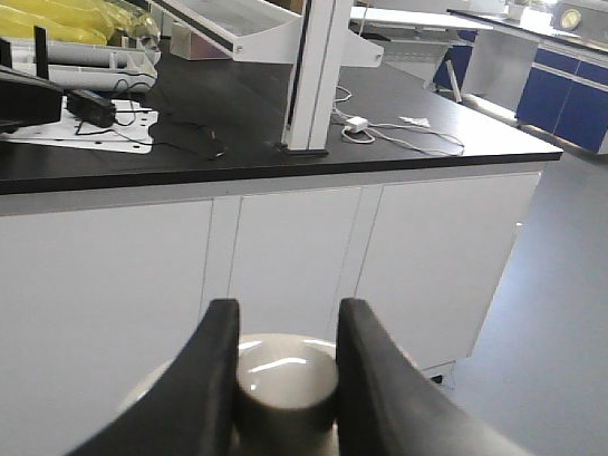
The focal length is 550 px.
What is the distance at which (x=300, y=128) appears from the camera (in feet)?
3.569

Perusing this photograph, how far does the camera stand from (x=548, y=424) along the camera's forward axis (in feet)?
5.583

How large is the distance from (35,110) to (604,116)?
446.1 cm

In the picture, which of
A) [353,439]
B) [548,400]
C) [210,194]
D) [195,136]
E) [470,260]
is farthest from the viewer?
[548,400]

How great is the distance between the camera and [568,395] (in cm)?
183.5

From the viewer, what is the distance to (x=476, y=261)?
5.021ft

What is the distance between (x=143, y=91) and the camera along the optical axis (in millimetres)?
1286

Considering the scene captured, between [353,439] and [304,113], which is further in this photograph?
[304,113]

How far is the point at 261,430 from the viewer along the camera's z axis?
11.2 centimetres

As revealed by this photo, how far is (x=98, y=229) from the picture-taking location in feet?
3.082

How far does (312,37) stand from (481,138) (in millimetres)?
626

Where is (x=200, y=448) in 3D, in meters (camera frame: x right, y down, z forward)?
(-0.013, 0.027, 0.068)

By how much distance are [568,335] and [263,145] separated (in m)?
1.583

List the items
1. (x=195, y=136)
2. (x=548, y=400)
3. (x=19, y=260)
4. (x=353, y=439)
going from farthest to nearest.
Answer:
(x=548, y=400), (x=195, y=136), (x=19, y=260), (x=353, y=439)

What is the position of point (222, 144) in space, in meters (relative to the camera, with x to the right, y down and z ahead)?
(-0.163, -0.166, 1.086)

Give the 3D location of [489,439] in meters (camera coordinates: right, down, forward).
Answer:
(0.024, 0.028, 0.076)

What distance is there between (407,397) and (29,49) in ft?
4.749

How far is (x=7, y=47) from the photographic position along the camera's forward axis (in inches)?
33.84

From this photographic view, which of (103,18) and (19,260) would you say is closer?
(19,260)

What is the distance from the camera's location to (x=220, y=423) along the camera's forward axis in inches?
3.31

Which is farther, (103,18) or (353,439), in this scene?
(103,18)

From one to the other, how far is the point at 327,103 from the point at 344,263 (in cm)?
38.5

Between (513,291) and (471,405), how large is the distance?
2.588ft
